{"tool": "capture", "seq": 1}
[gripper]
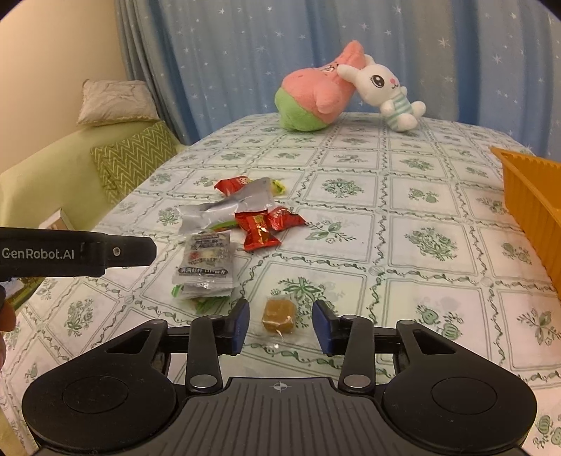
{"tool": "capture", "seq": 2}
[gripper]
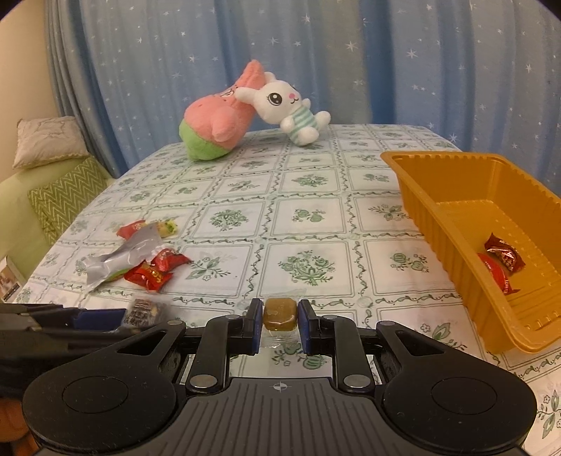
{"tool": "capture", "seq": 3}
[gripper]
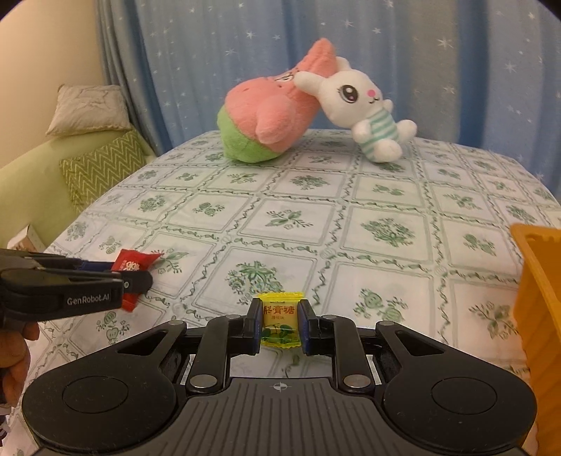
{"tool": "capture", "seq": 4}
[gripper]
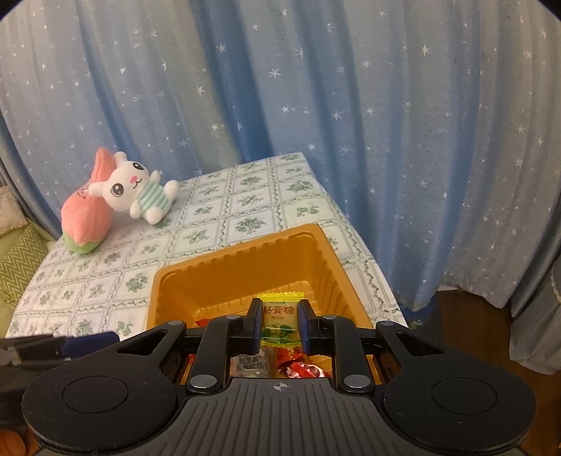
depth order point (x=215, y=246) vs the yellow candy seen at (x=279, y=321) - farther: Point (x=215, y=246)
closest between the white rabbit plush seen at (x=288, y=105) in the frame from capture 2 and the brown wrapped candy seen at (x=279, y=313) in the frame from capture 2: The brown wrapped candy
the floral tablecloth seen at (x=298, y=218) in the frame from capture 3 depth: 27 cm
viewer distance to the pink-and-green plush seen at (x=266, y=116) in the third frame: 30 cm
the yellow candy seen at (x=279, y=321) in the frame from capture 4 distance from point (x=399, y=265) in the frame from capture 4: 89 cm
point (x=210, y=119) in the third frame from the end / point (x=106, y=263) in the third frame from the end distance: 32 cm
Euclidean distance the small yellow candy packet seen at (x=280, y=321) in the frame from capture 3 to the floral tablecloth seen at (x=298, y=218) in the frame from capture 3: 15 cm
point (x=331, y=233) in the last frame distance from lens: 38 cm
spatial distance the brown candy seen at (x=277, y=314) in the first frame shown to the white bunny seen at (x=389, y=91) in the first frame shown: 47 cm
